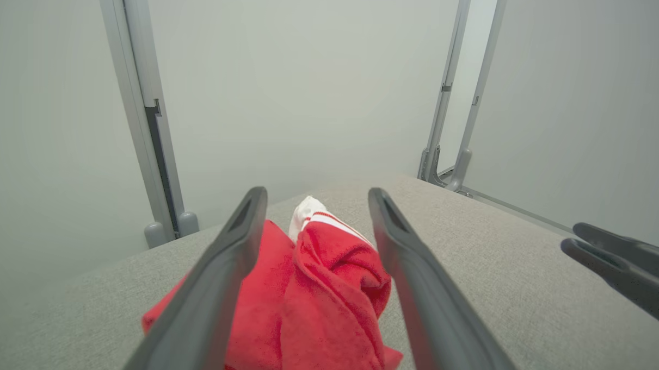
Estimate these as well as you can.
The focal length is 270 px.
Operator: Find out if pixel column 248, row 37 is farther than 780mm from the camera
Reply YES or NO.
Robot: NO
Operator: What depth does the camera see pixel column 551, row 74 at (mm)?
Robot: It's about 758mm away.
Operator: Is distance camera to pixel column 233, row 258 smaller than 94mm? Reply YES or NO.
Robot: YES
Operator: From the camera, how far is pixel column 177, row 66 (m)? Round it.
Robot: I'd say 0.49m.
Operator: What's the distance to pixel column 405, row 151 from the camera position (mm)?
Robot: Estimated at 1119mm.
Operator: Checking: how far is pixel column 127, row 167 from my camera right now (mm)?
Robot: 501mm or so.
